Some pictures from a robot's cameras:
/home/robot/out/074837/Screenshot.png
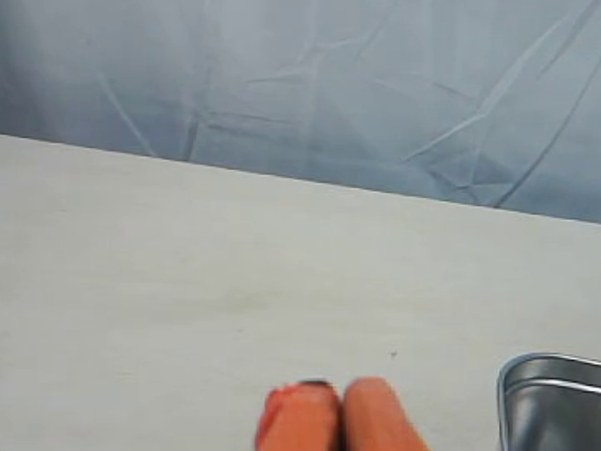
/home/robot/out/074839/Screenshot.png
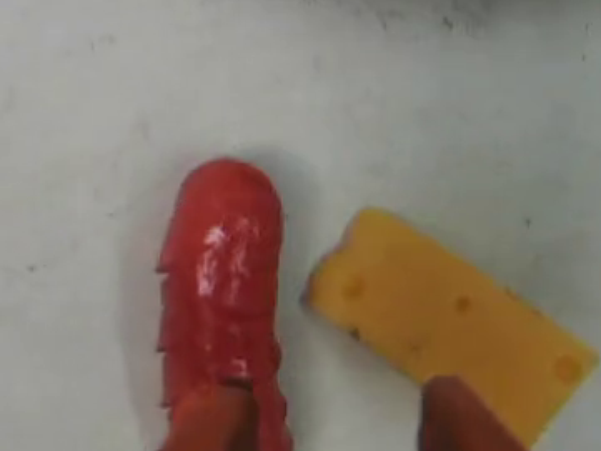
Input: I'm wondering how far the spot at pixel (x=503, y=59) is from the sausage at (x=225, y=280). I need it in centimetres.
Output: Approx. 10 centimetres
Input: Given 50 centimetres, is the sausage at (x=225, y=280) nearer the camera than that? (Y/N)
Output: Y
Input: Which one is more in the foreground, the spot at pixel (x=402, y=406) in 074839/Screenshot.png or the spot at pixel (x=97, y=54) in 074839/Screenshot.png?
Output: The spot at pixel (x=97, y=54) in 074839/Screenshot.png
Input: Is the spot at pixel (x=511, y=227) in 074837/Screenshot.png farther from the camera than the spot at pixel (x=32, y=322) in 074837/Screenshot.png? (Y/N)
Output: Y
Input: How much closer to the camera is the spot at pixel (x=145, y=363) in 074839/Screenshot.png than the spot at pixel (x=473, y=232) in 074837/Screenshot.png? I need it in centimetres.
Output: 43 centimetres
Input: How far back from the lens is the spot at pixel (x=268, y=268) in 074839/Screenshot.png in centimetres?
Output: Approx. 19 centimetres
